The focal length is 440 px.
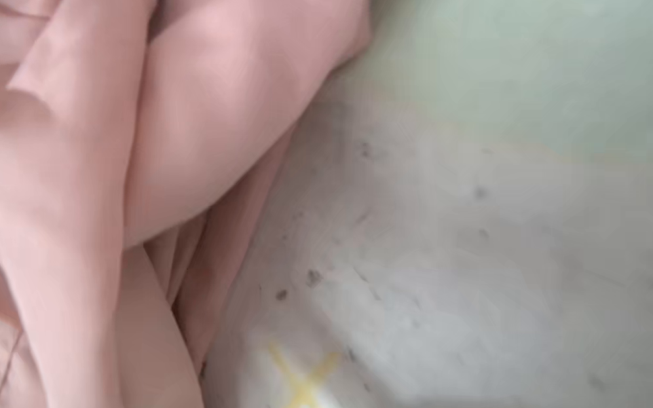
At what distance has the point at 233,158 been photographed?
3.84 inches

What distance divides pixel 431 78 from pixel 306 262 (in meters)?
0.052

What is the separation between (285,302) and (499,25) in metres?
0.079

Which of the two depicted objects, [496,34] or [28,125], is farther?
[496,34]

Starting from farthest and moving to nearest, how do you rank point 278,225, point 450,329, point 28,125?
point 278,225
point 450,329
point 28,125

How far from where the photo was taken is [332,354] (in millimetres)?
116

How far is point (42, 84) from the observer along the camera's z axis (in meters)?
0.076

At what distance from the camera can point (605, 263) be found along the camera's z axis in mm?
90

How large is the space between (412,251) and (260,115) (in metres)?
0.045

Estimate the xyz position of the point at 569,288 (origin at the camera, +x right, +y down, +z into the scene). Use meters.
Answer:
(0.042, 0.015, 0.093)

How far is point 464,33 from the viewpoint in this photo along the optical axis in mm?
105

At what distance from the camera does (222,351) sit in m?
0.137

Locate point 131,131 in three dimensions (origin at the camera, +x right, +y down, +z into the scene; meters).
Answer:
(-0.040, -0.014, 0.085)

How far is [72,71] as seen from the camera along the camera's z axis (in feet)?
0.252

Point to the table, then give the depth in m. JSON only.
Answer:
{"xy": [619, 148], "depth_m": 0.091}

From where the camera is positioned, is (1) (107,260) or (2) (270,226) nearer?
(1) (107,260)

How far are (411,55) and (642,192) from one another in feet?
0.161

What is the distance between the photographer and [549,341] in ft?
0.306
